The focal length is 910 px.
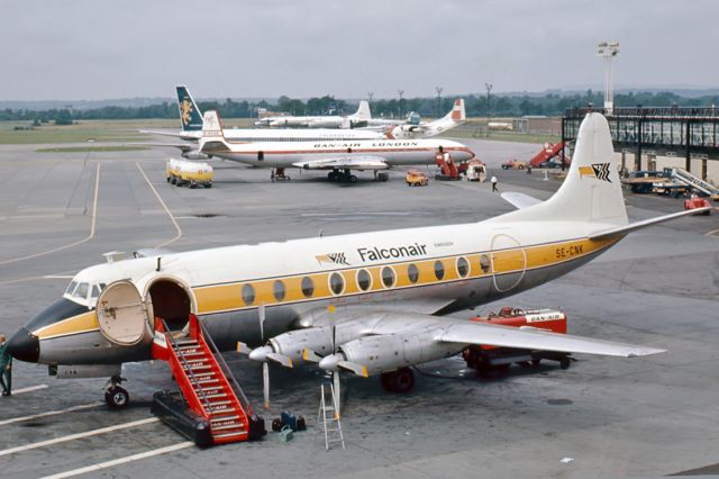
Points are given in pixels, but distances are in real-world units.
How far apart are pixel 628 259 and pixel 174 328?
28.7m

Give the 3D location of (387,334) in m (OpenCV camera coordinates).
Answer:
(0.78, 2.70, 25.86)

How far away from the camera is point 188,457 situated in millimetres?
22453

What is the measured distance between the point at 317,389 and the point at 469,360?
518 centimetres

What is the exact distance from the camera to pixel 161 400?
25391 mm

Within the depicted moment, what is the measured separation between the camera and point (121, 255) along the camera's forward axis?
28109 mm

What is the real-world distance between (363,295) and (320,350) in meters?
3.38

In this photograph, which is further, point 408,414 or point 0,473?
point 408,414

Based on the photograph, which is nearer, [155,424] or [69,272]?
[155,424]

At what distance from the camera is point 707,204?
6794 cm

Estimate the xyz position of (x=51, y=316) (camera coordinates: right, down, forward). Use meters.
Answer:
(-8.76, 2.19, 25.81)

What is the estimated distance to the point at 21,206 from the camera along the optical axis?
7825 cm

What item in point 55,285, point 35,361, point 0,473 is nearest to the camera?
point 0,473

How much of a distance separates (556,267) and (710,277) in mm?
14842

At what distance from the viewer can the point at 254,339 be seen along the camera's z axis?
90.6 feet

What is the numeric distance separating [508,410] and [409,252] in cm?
651

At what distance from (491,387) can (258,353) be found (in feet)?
25.3

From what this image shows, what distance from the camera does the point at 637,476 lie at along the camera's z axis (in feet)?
67.3

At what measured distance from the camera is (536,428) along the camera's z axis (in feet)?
78.4

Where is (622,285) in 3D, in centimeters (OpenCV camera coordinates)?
(1229, 212, 4241)

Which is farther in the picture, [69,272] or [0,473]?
[69,272]

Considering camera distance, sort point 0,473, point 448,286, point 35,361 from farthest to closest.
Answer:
point 448,286 > point 35,361 > point 0,473

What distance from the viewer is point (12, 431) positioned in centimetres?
2453
